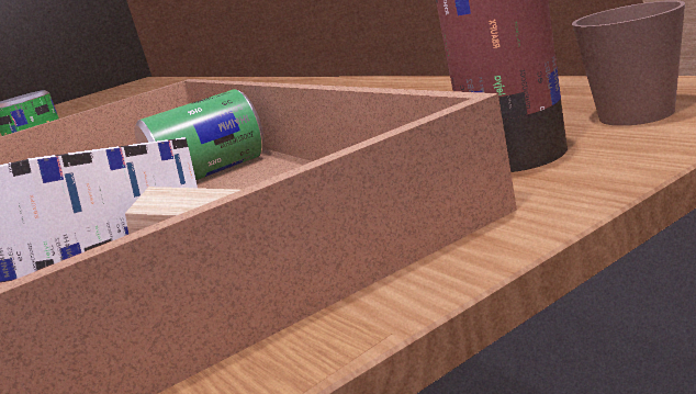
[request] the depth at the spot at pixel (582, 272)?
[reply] 36.2 cm
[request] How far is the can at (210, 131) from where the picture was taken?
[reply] 61.9 cm
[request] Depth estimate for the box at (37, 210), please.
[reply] 33.0 cm
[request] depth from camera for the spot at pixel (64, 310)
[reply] 27.7 cm
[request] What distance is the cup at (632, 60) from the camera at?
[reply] 48.0 cm
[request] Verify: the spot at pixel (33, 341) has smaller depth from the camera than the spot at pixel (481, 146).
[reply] yes
